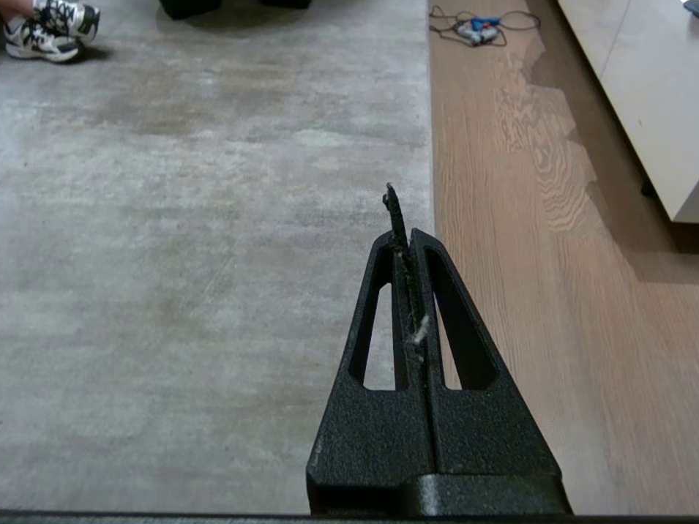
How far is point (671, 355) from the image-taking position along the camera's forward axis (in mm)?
849

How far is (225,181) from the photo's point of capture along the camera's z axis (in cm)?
121.2

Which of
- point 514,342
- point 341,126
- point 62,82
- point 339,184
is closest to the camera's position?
point 514,342

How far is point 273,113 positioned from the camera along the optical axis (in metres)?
1.42

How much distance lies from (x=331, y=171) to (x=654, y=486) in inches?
37.07

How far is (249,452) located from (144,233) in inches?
23.15

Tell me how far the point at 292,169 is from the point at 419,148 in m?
0.35

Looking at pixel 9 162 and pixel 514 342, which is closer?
pixel 514 342

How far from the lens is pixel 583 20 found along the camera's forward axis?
1.46 meters

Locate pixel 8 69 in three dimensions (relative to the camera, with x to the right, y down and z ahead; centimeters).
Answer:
(-114.6, -64.7, 162.7)

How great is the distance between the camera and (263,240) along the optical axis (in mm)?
1072

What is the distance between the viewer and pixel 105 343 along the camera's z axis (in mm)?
905

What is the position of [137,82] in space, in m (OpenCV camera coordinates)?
(-0.686, -0.581, 1.554)

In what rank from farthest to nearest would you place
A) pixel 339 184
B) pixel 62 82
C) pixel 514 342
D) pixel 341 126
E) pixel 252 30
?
1. pixel 252 30
2. pixel 62 82
3. pixel 341 126
4. pixel 339 184
5. pixel 514 342

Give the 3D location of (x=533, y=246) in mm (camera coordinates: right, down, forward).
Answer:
(414, -34, 1042)

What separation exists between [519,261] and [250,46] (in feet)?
4.14

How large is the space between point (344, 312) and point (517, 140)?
0.75 m

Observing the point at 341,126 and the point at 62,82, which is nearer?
the point at 341,126

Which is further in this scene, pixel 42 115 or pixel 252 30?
pixel 252 30

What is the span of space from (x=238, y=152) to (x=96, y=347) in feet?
2.06

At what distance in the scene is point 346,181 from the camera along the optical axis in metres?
1.20

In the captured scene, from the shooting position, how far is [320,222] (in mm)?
1103

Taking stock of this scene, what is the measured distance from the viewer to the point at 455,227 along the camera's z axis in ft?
3.56
